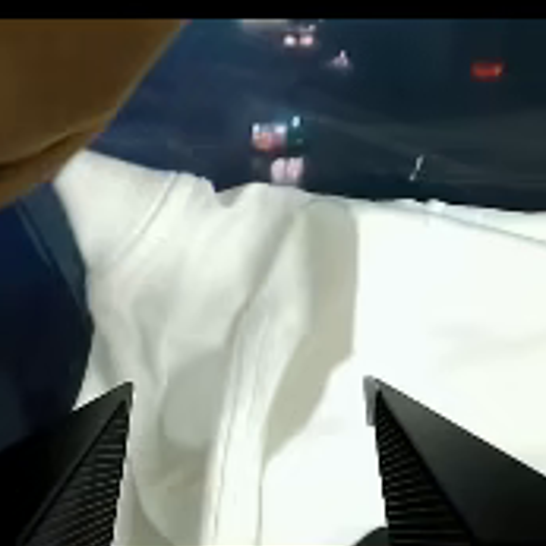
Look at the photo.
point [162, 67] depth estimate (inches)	8.2
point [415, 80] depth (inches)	9.2
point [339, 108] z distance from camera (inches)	9.1
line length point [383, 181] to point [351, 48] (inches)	1.8
